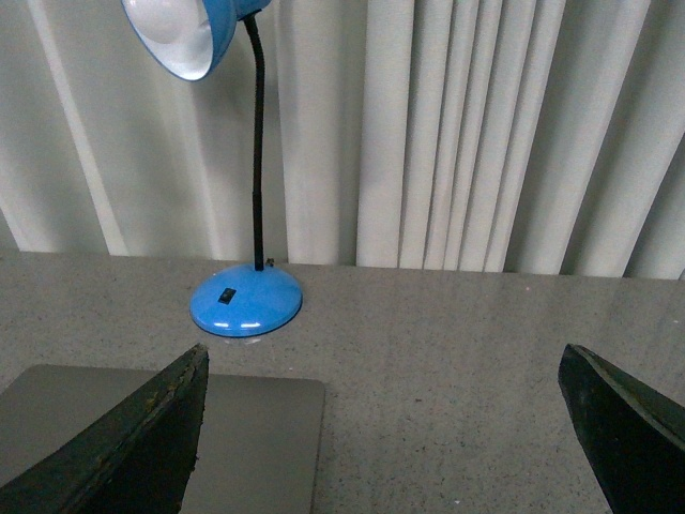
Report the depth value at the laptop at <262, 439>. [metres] I'd estimate 0.368 metres.
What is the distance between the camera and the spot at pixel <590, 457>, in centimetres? About 9.0 centimetres from the camera.
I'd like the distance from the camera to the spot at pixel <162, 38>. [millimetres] I'd say 355 millimetres.
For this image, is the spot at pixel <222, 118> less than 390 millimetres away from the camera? no
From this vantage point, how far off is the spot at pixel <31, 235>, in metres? 0.639 metres.
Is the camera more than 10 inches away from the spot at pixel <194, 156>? yes
